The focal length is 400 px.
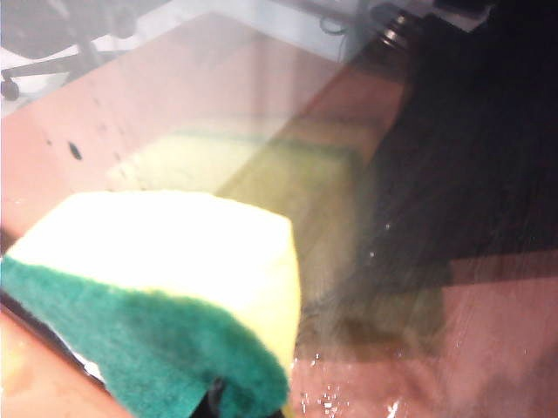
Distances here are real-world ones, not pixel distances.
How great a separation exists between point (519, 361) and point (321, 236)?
195mm

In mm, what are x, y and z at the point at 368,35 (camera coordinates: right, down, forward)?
(132, -270, 623)

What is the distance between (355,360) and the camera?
314 mm

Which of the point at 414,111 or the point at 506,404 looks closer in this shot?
the point at 506,404

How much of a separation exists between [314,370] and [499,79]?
47.3 centimetres

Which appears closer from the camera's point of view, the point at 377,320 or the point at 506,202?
the point at 377,320

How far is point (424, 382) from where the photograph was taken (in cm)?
30.8

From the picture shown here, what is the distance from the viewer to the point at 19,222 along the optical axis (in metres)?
0.374

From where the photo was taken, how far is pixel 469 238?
401 mm

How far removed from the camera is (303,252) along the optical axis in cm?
37.5

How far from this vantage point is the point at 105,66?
55.0cm

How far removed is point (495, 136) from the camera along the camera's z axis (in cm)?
49.2

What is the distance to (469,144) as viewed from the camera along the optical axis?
1.587 ft

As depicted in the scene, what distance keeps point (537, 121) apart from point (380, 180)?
0.783 feet

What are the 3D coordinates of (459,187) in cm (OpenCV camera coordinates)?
(19.5, -2.2, 44.2)

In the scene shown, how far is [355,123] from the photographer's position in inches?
19.74

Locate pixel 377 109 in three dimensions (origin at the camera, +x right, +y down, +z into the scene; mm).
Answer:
(122, -129, 520)

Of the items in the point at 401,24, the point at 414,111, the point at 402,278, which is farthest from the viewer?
the point at 401,24

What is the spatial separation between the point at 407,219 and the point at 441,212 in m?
0.040

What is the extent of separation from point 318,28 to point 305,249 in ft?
1.387

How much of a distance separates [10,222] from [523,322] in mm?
474

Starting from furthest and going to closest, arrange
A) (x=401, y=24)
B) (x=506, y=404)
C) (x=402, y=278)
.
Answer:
(x=401, y=24) → (x=402, y=278) → (x=506, y=404)

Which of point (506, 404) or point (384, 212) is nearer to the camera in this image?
point (506, 404)
